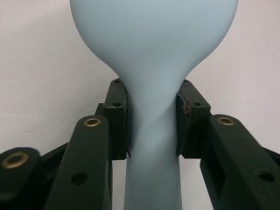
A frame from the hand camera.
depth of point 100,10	3 inches.
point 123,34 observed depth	3 inches.
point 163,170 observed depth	3 inches.
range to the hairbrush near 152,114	3 inches.
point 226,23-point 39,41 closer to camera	Point 226,23.
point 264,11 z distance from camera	10 inches.
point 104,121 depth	3 inches.
